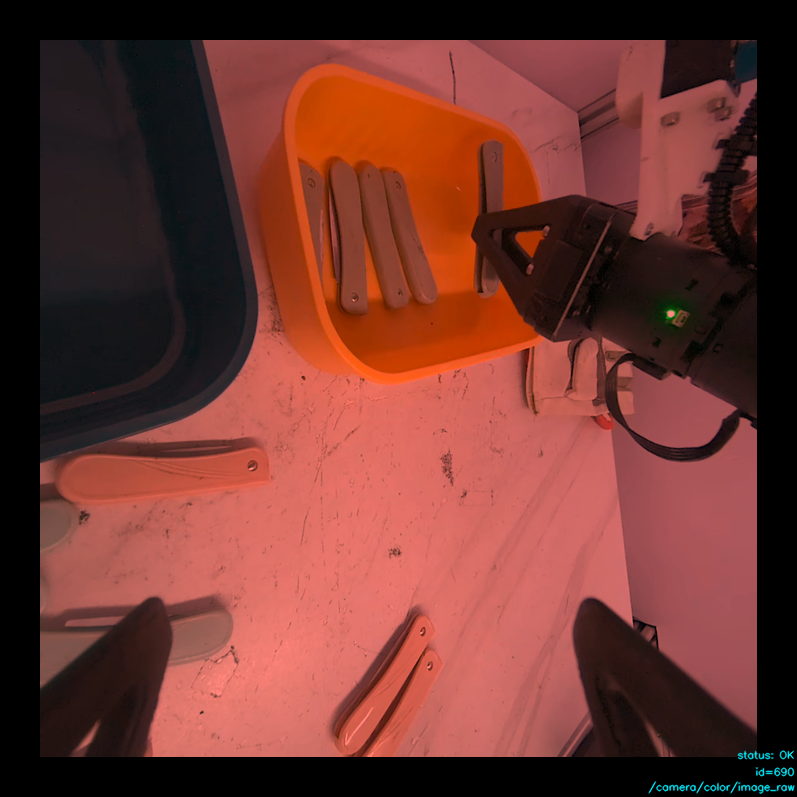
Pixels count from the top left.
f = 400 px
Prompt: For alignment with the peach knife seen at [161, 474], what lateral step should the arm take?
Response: Roughly 0.108 meters left.

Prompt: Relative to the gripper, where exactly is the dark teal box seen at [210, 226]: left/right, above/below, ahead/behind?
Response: I'd say 0.077 meters left, 0.068 meters up and 0.136 meters forward.

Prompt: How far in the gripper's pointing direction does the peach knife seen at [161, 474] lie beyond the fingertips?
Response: Looks like 0.102 meters.

